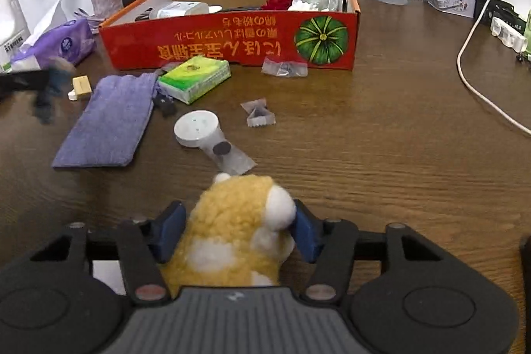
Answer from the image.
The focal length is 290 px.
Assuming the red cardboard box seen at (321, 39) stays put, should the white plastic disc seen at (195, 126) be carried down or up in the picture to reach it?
Up
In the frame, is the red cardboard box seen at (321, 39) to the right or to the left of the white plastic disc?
Right
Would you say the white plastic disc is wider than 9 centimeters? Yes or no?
No
